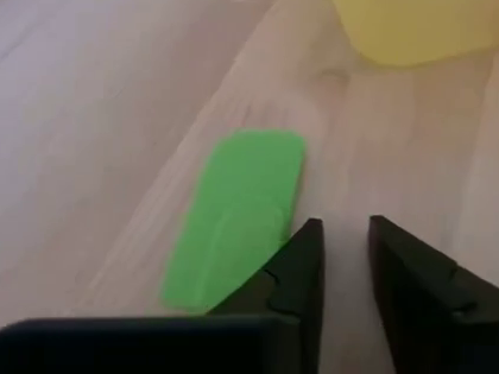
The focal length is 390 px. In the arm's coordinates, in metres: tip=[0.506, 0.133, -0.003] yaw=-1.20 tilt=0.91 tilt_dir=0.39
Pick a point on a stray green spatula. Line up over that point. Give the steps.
Stray green spatula: at (235, 232)
Going straight down, the gripper lands at: (341, 232)
Error right in the image ≈ -0.031 m
Error up in the image ≈ 0.000 m
Image right, in the arm's axes = (cos(yaw), sin(yaw)) = (cos(-1.20), sin(-1.20)) = (0.362, -0.932)
Image up, in the arm's axes = (-sin(yaw), cos(yaw)) = (0.932, 0.362)
Move = error right · image right + error up · image up = -0.031 · (0.362, -0.932) + 0.000 · (0.932, 0.362) = (-0.011, 0.029) m
Goal = tip + move = (0.506, 0.133) + (-0.011, 0.029) = (0.495, 0.162) m
Distance to move = √((-0.011)² + 0.029²) = 0.031 m
Already lined up (within 0.02 m)? 0.031 ≥ 0.02, so no
